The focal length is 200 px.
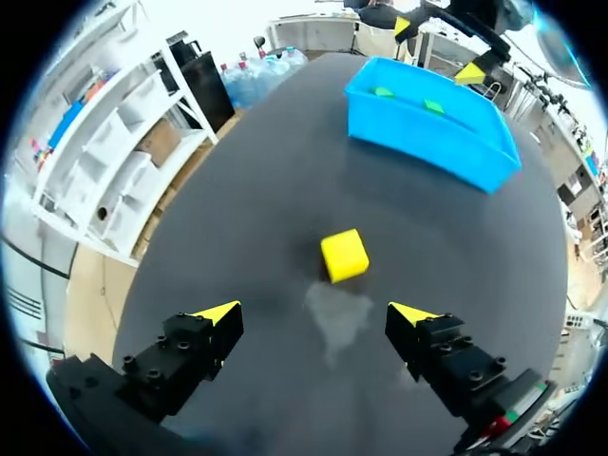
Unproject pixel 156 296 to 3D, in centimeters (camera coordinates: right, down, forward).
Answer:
(-18.8, 7.7, 17.6)

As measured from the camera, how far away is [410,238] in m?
0.185

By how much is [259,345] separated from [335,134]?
266mm

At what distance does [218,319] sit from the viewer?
78mm

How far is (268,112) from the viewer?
11.23 inches

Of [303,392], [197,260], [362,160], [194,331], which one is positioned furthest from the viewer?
[362,160]

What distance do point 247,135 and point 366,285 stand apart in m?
0.260

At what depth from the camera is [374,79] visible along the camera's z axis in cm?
25.4

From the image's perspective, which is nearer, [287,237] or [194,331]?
[194,331]

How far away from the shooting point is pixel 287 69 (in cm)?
109.7

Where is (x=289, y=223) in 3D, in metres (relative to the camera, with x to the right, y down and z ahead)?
(-0.024, -0.009, 0.201)

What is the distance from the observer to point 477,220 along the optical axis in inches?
7.27

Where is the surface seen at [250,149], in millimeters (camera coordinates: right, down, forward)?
(-87, -114, 250)

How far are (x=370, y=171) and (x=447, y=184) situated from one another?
10.4cm

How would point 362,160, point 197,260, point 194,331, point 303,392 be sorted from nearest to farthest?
1. point 194,331
2. point 303,392
3. point 197,260
4. point 362,160

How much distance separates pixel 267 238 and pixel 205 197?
10.7cm

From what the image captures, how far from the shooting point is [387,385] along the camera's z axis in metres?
0.132

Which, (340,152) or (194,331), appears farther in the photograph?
(340,152)

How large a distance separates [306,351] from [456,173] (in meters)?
0.268

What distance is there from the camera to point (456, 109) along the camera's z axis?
0.230 m

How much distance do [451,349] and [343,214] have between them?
0.528 feet

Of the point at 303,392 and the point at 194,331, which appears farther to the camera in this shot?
the point at 303,392

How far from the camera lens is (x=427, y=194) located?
0.203 meters
